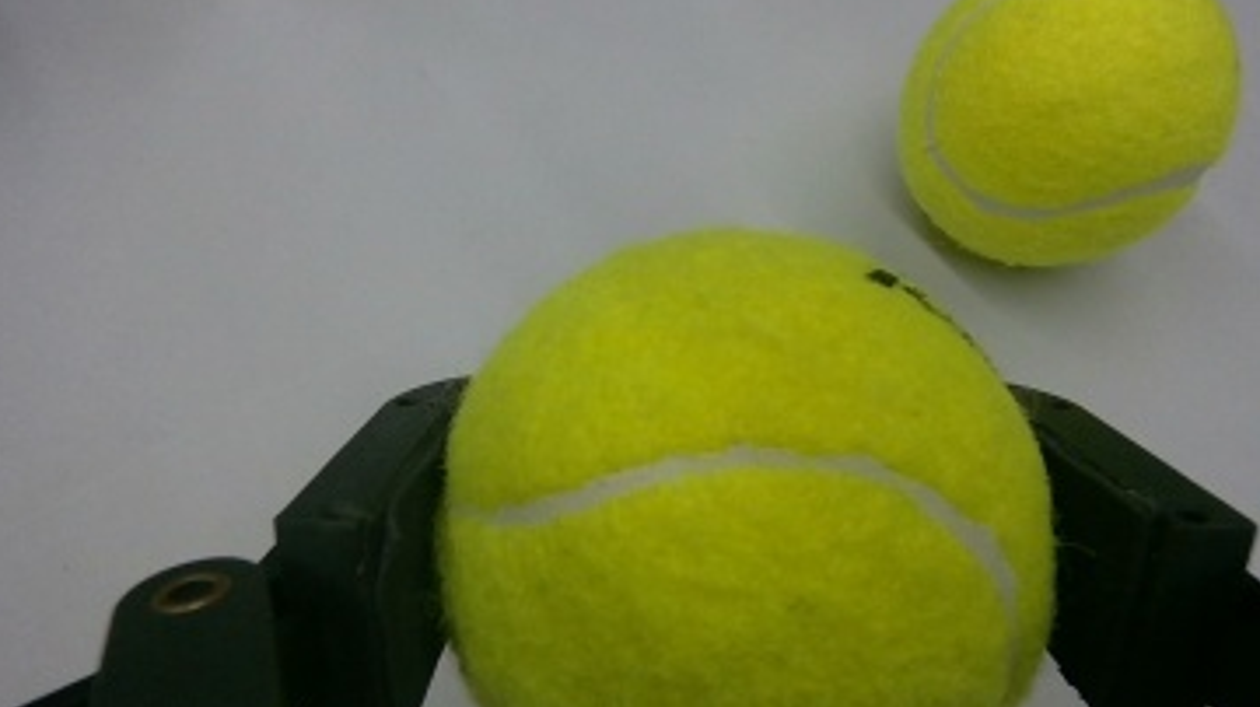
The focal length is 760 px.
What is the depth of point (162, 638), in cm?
5.7
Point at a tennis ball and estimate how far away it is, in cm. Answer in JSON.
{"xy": [747, 540], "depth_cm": 5.9}
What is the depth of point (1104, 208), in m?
0.149
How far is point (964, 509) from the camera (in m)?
0.063
